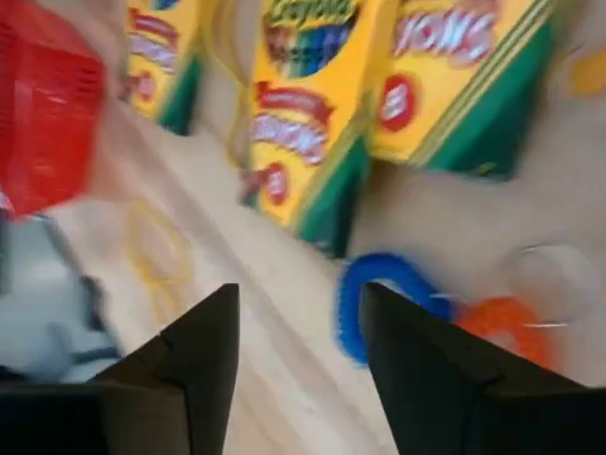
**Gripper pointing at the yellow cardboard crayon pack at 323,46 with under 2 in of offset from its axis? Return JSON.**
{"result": false}

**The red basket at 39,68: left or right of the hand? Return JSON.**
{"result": "left"}

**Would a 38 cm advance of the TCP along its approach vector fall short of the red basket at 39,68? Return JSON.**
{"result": false}

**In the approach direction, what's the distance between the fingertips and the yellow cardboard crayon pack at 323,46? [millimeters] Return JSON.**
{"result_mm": 61}

